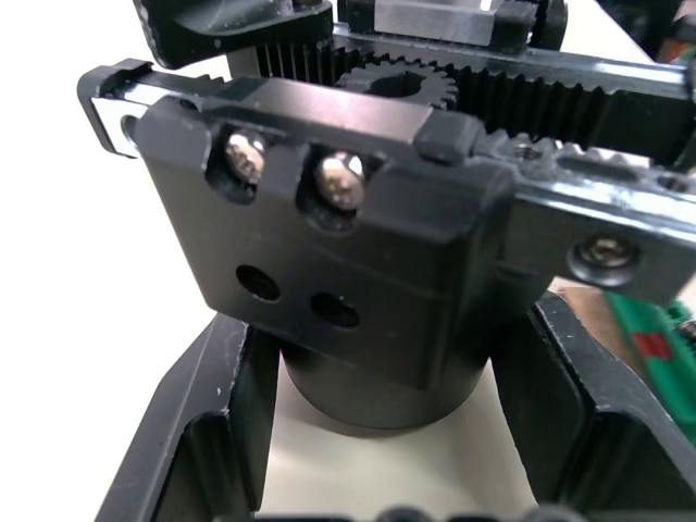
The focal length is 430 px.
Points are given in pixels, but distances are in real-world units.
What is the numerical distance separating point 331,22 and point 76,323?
0.312 ft

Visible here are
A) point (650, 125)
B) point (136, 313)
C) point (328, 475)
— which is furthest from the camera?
point (136, 313)

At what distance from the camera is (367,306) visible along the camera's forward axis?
50 mm

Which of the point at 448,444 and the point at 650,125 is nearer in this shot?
the point at 650,125

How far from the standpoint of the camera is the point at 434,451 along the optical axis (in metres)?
0.090

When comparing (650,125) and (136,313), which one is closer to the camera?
(650,125)

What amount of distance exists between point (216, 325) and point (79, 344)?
5.6 centimetres

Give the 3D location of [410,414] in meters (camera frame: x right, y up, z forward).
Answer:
(0.011, -0.028, 0.078)

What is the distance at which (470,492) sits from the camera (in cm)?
8.4

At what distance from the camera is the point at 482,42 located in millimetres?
63

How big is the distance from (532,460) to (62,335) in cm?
10.8

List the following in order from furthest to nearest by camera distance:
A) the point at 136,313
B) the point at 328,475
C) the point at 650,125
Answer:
the point at 136,313, the point at 328,475, the point at 650,125

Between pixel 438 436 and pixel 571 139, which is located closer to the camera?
pixel 571 139

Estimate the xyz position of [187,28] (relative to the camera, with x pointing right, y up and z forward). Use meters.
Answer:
(-0.023, 0.033, 0.061)

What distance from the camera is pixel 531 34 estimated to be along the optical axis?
66 millimetres

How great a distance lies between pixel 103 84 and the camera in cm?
6.0

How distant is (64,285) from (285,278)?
9.6 cm

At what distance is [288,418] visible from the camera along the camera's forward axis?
0.307 ft

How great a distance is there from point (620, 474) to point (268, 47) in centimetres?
7.9

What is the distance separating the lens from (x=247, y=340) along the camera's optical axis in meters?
0.068

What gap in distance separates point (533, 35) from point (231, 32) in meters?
0.046

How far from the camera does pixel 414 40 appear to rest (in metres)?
0.066

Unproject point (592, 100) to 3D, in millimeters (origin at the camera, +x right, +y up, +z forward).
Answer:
(33, 21, 58)
